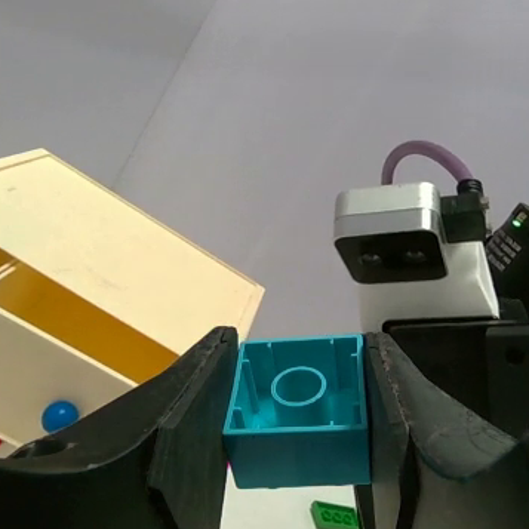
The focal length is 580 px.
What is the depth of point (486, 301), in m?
0.24
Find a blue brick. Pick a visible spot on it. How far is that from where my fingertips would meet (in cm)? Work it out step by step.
Where the fingertips would meet: pixel (301, 344), depth ≈ 14.9 cm
Blue brick: pixel (295, 424), depth ≈ 13.0 cm
Ahead = object depth − fingertip depth = 13.0 − 14.9 = -1.9 cm
Right of the fingertips ≈ -0.1 cm
Down from the fingertips ≈ 1.6 cm
Straight-line distance = √(ahead² + right² + down²) = √((-1.9)² + (-0.1)² + 1.6²) = 2.5 cm
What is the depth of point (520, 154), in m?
0.73
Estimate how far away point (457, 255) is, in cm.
24.0
